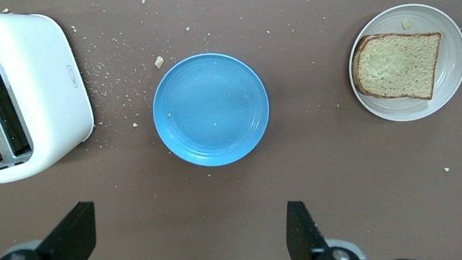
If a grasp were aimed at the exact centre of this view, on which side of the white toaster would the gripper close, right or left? Right.
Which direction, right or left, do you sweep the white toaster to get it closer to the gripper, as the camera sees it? Right.
